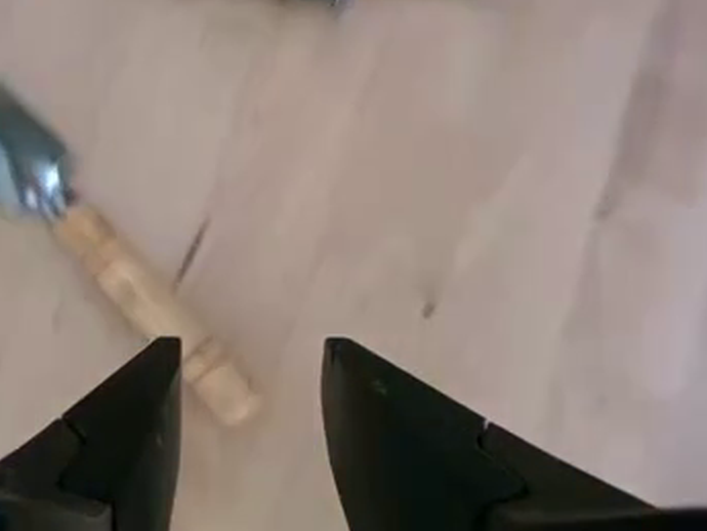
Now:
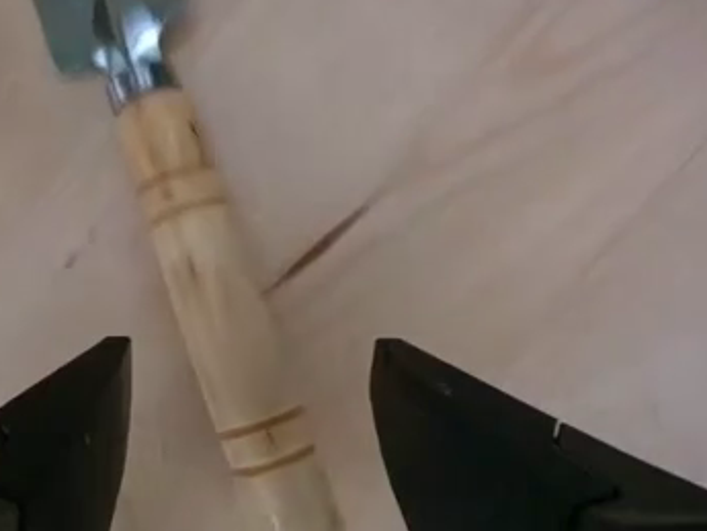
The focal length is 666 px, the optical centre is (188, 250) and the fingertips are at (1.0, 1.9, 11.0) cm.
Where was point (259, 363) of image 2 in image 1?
[184, 321]
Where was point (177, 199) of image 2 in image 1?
[104, 258]
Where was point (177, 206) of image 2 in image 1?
[105, 261]
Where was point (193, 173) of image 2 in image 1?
[107, 242]
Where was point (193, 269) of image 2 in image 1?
[127, 290]
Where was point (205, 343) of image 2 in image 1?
[150, 320]
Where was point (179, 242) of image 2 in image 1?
[115, 278]
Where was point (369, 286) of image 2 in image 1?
[228, 266]
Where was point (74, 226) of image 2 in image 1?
[50, 297]
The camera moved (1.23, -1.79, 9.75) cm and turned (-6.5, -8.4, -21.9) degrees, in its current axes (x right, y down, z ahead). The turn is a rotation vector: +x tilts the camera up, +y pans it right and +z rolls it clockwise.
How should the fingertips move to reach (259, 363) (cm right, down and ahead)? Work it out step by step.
Same point in image 1: (184, 321)
Lens distortion: small
With the camera's turn undone = (184, 321) rotated by (6.5, 8.4, 21.9) degrees = (268, 259)
Parallax in y = 259 - 363 = -104 px
Pixels from centre = 259 - 250 = 9 px
Depth = (focal length * move down - pixels from centre * move ahead) / parallax = (666 * (-1.79) - 9 * 9.75) / (-104) = (-1192.14 - 87.75) / (-104) = -1279.89 / (-104) = 12.3 cm
Right of the camera = (x - centre x) * depth / focal length = (259 - 188) * 12.3 / 666 = 1.3 cm
Down from the camera = (y - centre y) * depth / focal length = (363 - 250) * 12.3 / 666 = 2.1 cm
From the fingertips = (right, down, depth) - fingertips = (1.3, 2.1, 12.3) - (1.0, 1.9, 11.0) = (0.3, 0.2, 1.3) cm
Would the fingertips close on that exact spot? maybe
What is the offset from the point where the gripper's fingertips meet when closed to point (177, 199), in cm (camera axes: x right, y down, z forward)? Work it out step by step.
Same point in image 1: (104, 258)
Lens distortion: small
With the camera's turn undone = (104, 258) rotated by (6.5, 8.4, 21.9) degrees = (217, 171)
Parallax in x = 217 - 177 = 40 px
Pixels from centre = 217 - 188 = 29 px
Depth = (focal length * move right - pixels from centre * move ahead) / parallax = (666 * 1.23 - 29 * 9.75) / 40 = (819.18 - 282.75) / 40 = 536.43 / 40 = 13.4 cm
Right of the camera = (x - centre x) * depth / focal length = (177 - 188) * 13.4 / 666 = -0.2 cm
Down from the camera = (y - centre y) * depth / focal length = (199 - 250) * 13.4 / 666 = -1.0 cm
From the fingertips = (right, down, depth) - fingertips = (-0.2, -1.0, 13.4) - (1.0, 1.9, 11.0) = (-1.2, -2.9, 2.4) cm
Would the fingertips close on that exact spot? no
